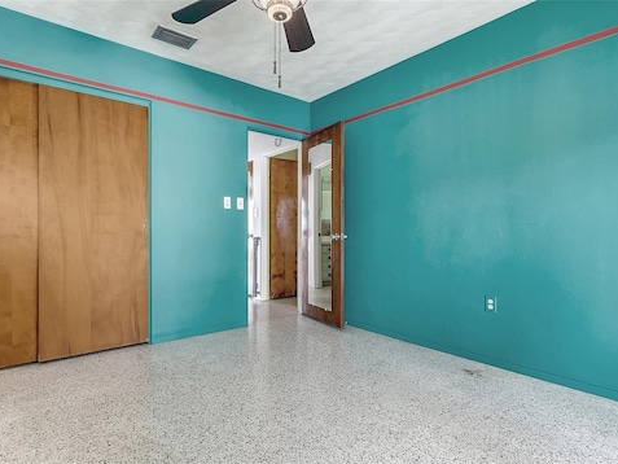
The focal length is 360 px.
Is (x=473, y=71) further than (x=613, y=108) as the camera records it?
Yes

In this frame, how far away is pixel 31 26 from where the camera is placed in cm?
269

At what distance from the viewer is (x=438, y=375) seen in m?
2.79

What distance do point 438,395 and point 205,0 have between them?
279 centimetres

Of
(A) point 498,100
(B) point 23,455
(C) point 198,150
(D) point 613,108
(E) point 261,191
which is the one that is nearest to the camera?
(B) point 23,455

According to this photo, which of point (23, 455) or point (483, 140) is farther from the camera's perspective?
point (483, 140)

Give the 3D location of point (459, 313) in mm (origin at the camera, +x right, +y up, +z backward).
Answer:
(1293, -704, -3251)

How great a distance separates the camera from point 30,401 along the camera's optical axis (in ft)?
7.11

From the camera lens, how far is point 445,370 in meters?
2.90

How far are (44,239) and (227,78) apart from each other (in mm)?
2374

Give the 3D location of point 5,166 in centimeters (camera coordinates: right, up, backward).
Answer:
(-233, 50, -263)

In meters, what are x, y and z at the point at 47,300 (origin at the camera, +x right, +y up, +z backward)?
(-2.13, -0.55, -2.80)

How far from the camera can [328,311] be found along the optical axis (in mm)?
4114

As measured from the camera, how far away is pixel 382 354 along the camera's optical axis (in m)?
3.24

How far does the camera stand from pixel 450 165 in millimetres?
3312

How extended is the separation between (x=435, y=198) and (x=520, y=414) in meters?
1.83

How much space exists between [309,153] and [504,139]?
218cm

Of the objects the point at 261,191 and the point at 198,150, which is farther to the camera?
the point at 261,191

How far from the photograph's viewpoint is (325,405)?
225 centimetres

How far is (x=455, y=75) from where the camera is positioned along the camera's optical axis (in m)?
3.24

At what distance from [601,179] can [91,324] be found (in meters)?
3.99

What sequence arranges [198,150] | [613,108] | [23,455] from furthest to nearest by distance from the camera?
[198,150] → [613,108] → [23,455]

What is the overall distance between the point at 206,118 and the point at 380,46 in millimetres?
1815
